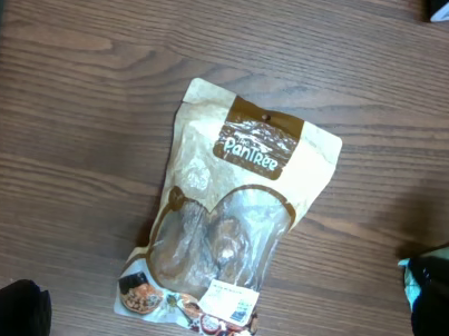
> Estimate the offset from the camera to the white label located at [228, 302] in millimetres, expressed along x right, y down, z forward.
(9, 116, 328)
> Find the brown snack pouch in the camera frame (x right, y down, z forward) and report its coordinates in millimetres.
(32, -16, 333)
